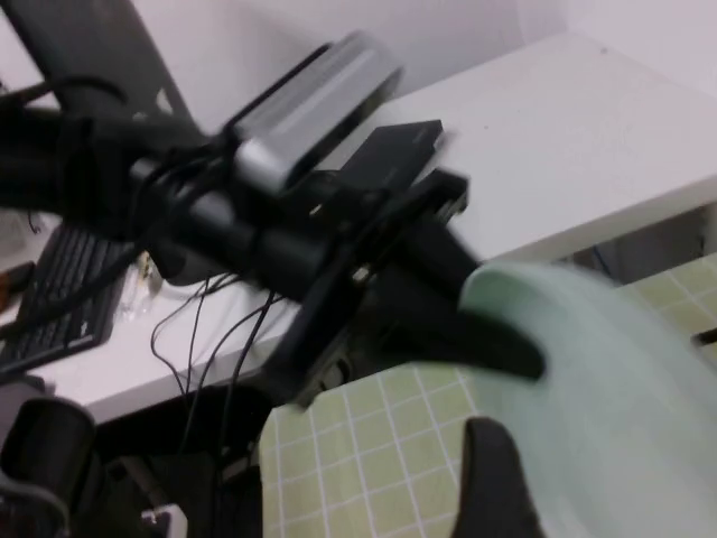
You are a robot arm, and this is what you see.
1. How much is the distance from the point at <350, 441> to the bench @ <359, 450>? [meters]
0.016 meters
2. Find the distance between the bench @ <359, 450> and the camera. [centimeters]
62.2 centimeters
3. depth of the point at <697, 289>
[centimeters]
63.8 centimeters
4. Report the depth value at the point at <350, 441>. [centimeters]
63.4 centimeters
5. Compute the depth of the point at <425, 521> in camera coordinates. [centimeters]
54.2 centimeters
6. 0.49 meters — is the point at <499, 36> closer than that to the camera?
no
